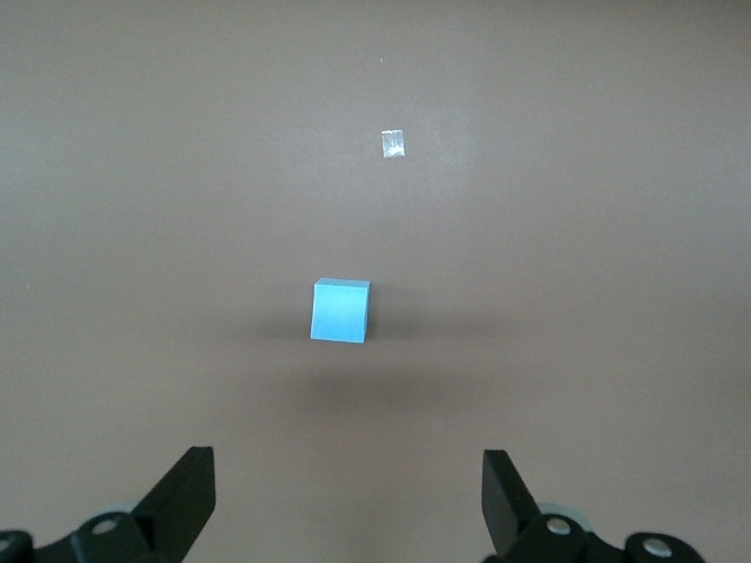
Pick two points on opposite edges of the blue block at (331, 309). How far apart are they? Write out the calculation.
Actual span ~ 5.7 cm
Endpoints: (313, 308), (366, 312)
Span in pixels = sqrt((366 - 313)**2 + (312 - 308)**2) = 53 px
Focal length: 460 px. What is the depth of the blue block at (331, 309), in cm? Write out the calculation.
Depth = focal length * actual span / span in pixels = 460 * 5.7 / 53 = 49.5 cm
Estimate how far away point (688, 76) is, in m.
0.509
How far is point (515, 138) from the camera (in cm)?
52.0
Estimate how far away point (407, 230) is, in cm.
53.7
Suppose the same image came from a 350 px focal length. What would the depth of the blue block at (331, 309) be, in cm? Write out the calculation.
Depth = focal length * actual span / span in pixels = 350 * 5.7 / 53 = 37.6 cm
